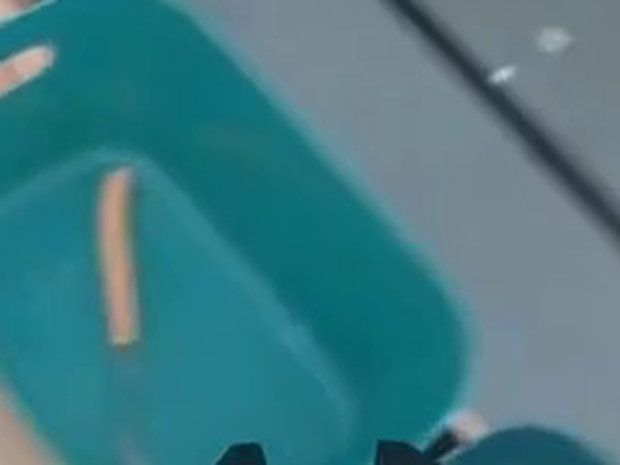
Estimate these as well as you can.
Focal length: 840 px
The distance from the camera to the point at (453, 424) is 368 millimeters.
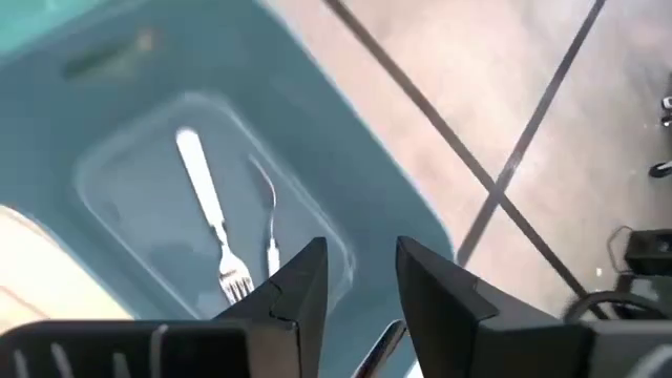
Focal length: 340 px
The distance from the camera to the point at (617, 16) is 2719 millimeters.
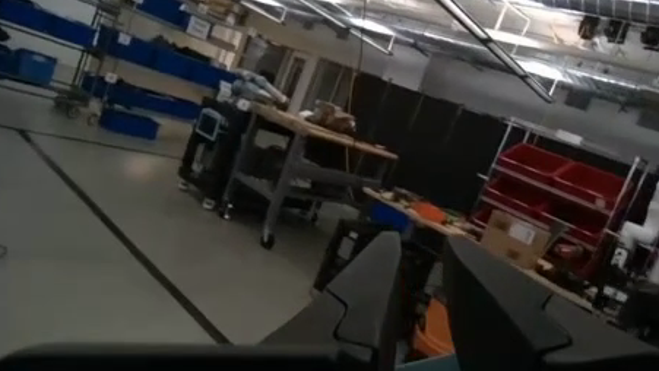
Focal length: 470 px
The distance from the camera to the point at (534, 63) is 4594 millimeters.
